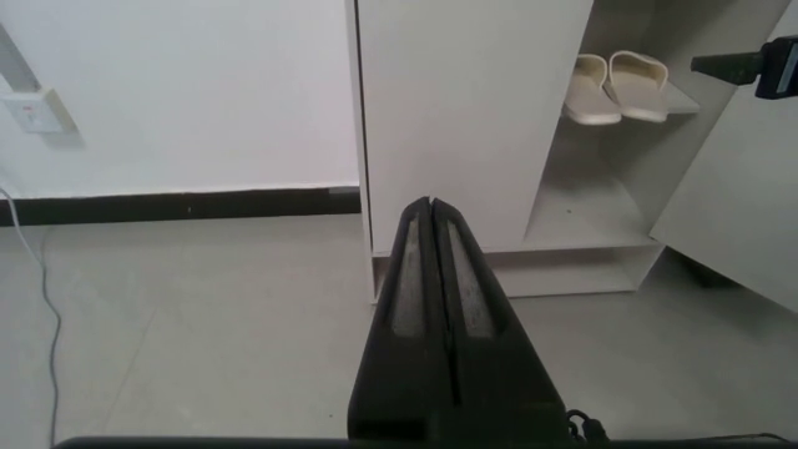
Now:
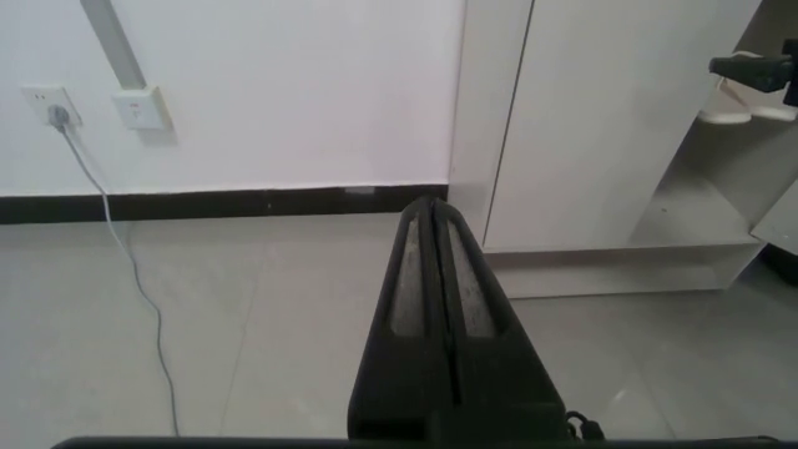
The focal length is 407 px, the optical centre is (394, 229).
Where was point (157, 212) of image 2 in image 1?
[72, 216]
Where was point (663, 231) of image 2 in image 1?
[565, 232]
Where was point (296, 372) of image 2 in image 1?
[184, 375]
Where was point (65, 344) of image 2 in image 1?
out of view
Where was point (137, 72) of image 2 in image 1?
[28, 75]
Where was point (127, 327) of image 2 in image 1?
[23, 331]
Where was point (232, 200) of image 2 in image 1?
[146, 203]
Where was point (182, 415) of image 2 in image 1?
[61, 420]
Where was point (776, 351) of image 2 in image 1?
[680, 353]
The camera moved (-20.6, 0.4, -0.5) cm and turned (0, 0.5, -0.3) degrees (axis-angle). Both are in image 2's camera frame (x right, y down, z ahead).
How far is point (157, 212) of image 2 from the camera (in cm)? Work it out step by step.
Match in image 1: (72, 216)
Lens distortion: small
With the camera's turn undone = (72, 216) rotated by (0, -0.5, 0.3) degrees = (66, 214)
Shift in x = 66 - 157 = -91 px
Pixels from centre = 66 - 394 = -328 px
Depth = (focal length × move right - pixels from centre × move ahead) / shift = (407 × (-20.6) - (-328) × (-0.5)) / (-91) = (-8384.2 - 164) / (-91) = -8548.2 / (-91) = 93.9 cm
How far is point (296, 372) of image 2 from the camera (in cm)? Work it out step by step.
Match in image 1: (184, 375)
Lens distortion: small
With the camera's turn undone = (184, 375) rotated by (0, -0.5, 0.3) degrees = (179, 375)
Shift in x = 179 - 296 = -117 px
Pixels from centre = 179 - 394 = -215 px
Depth = (focal length × move right - pixels from centre × move ahead) / shift = (407 × (-20.6) - (-215) × (-0.5)) / (-117) = (-8384.2 - 107.5) / (-117) = -8491.7 / (-117) = 72.6 cm
